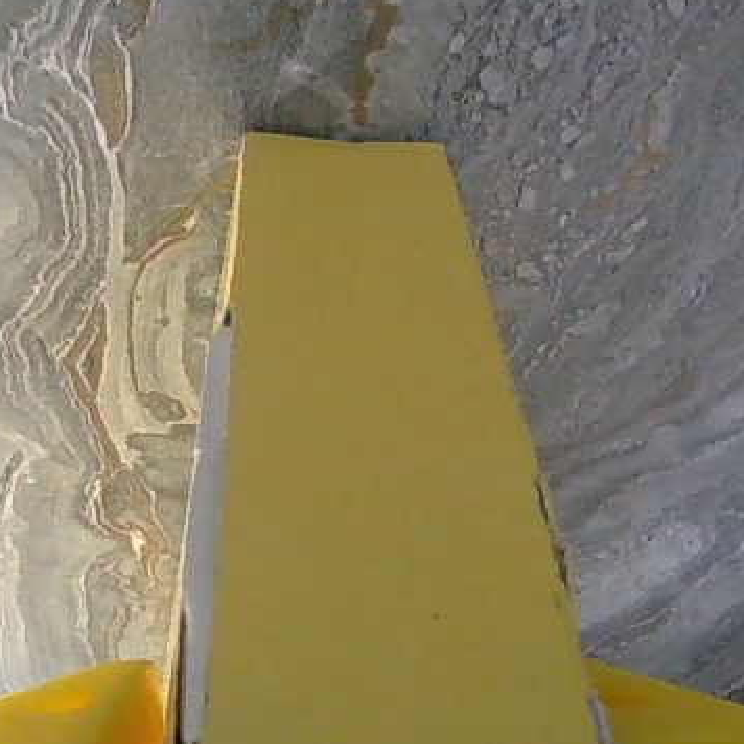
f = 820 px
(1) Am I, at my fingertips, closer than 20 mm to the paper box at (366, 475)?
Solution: No.
